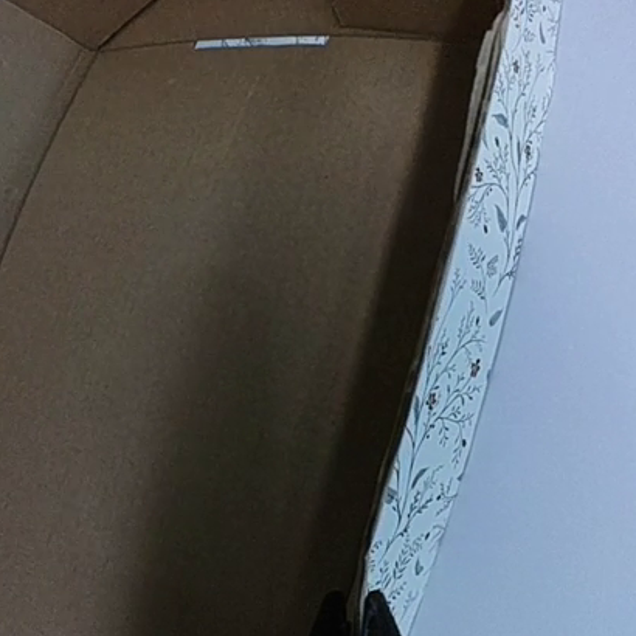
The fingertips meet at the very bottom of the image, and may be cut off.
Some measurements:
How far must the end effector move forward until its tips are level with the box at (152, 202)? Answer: Something like 4.5 inches.
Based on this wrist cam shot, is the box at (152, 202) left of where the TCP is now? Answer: Yes
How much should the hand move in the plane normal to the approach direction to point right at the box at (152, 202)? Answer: Shift 2.7 inches left and 2.3 inches up.
